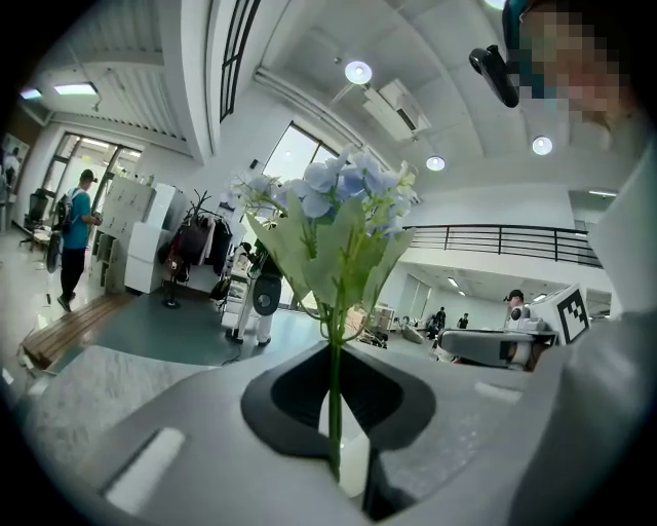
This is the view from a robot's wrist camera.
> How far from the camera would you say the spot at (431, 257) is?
Roughly 401.9 cm.
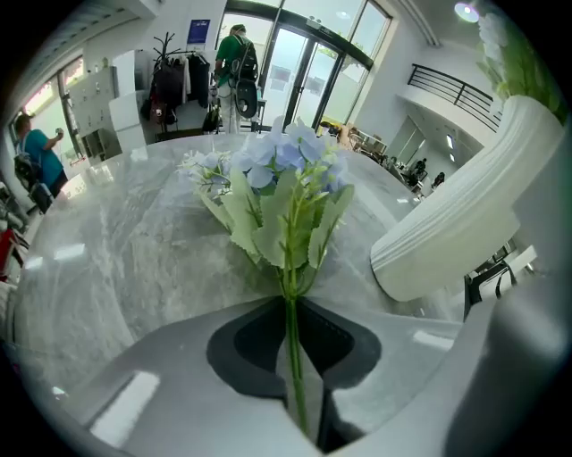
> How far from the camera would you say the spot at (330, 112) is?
Roughly 265.6 cm.
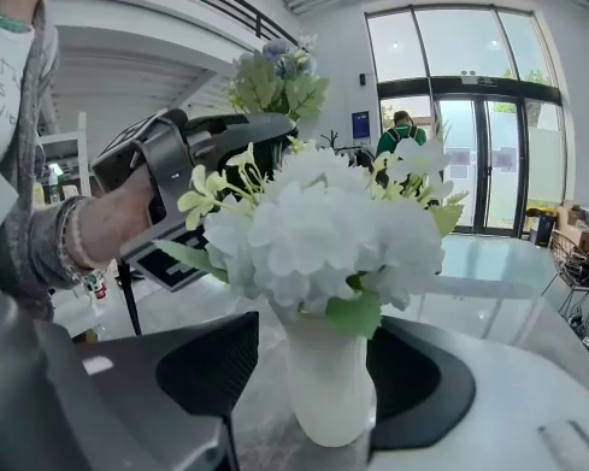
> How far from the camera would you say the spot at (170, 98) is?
Roughly 211.8 cm.
